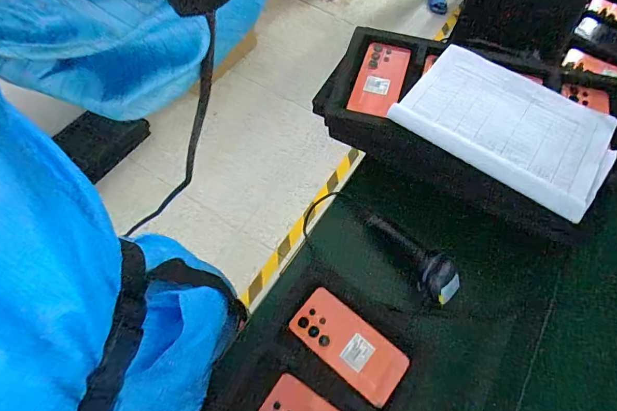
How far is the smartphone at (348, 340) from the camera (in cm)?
57.6
